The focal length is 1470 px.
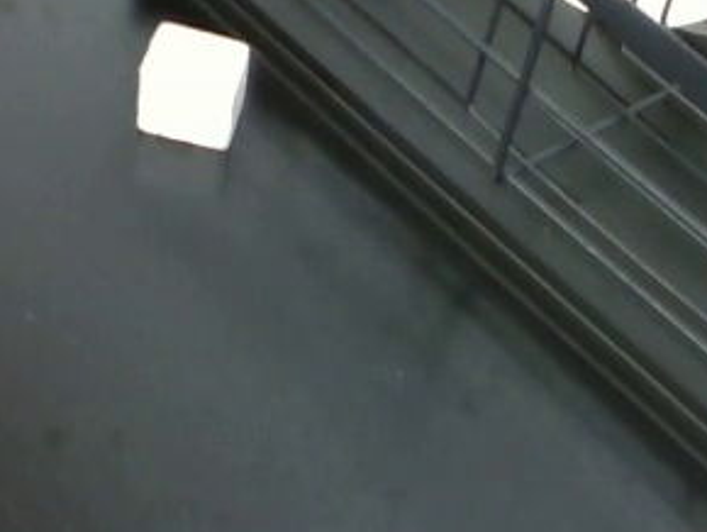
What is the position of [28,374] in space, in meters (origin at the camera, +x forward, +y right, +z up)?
(0.504, -0.107, -0.036)

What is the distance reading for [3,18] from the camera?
24.22 inches

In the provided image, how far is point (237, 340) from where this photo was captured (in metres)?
0.532

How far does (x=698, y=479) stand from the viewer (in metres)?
0.534

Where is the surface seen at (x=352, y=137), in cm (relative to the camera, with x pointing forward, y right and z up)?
(61.1, 0.0, 5.2)

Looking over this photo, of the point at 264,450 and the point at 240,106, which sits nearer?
the point at 264,450

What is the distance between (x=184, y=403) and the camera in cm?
51.0

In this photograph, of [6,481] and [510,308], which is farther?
[510,308]

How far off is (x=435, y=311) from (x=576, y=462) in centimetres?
8.1

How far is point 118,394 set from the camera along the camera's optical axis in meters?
0.507

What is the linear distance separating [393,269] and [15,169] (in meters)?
0.143

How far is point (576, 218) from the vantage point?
1.951 ft

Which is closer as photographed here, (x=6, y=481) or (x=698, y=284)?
(x=6, y=481)

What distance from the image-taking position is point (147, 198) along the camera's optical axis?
0.569 m

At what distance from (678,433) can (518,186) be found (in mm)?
120

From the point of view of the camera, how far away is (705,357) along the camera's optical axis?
0.558 m

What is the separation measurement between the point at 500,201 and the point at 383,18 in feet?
0.369

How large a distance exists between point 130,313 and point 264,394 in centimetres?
5.6

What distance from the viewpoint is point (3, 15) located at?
61.6 cm

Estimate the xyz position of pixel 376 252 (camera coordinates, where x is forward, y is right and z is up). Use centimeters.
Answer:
(57.6, 0.9, 0.5)

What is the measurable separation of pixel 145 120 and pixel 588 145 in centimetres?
17.8
